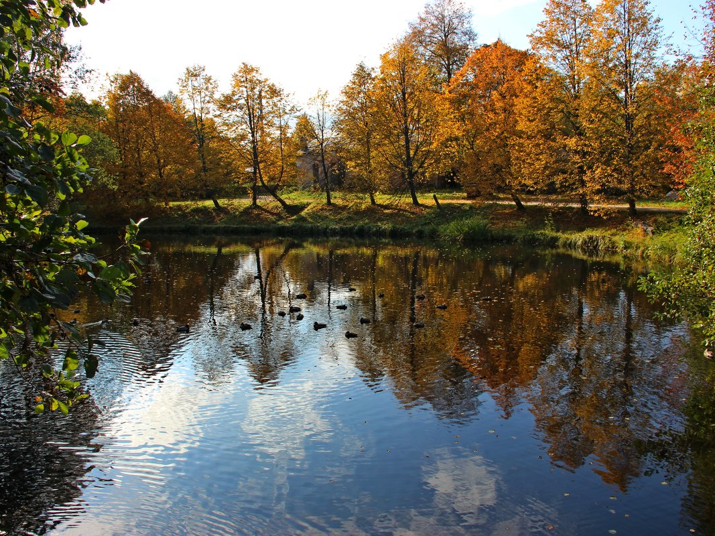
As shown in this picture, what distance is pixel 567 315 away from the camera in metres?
16.6

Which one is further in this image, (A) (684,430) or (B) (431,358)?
(B) (431,358)

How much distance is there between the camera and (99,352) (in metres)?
12.9

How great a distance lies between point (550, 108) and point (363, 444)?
96.8ft

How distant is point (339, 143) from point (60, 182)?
4198 cm

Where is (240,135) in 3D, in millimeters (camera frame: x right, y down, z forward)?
(-9312, -10626, 44768)

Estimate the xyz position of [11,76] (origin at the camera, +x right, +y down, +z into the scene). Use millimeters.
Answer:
(-2600, -1439, 4225)

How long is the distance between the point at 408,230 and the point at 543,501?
3045 cm

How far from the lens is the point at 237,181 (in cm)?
4637

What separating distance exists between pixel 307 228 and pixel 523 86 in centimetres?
1712

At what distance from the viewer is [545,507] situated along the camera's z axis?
6980mm

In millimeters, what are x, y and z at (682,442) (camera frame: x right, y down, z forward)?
(4968, 2668, 8536)

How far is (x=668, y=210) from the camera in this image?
102ft

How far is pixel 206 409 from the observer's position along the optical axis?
1008cm

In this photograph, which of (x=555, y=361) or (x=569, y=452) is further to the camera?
(x=555, y=361)

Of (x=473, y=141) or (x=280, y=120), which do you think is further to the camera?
(x=280, y=120)

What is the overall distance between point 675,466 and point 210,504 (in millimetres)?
6423

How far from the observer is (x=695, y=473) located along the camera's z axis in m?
7.71

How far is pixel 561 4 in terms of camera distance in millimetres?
31765

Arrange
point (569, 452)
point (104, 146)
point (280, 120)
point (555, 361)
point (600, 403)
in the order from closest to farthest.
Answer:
point (569, 452), point (600, 403), point (555, 361), point (104, 146), point (280, 120)

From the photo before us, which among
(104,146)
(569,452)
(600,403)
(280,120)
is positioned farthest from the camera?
(280,120)

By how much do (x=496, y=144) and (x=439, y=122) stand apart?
462 cm

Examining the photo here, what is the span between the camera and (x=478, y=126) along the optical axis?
36.9 m
